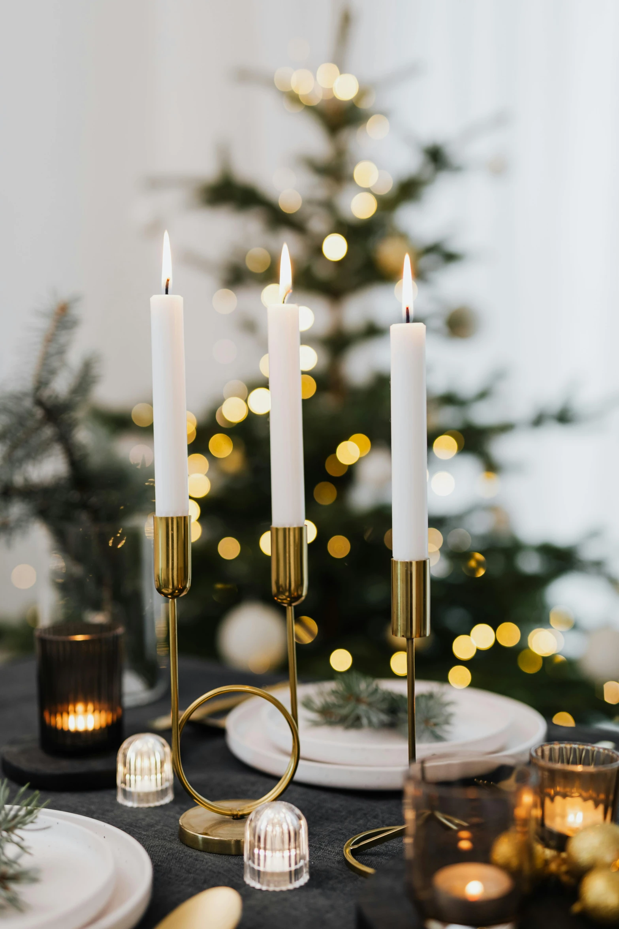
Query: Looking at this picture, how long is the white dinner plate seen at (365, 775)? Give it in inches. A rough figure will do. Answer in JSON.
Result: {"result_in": 9}
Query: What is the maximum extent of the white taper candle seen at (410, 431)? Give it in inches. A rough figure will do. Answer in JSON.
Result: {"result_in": 8}
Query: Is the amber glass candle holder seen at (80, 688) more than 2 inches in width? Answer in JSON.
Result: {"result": true}
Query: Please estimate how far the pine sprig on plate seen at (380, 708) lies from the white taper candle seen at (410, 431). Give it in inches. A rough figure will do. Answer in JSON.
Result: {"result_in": 11}
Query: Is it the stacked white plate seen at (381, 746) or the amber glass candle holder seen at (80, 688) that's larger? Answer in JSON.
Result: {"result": "stacked white plate"}
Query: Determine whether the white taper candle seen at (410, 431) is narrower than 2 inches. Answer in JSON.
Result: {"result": true}
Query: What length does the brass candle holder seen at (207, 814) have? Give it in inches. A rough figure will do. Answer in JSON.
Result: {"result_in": 9}
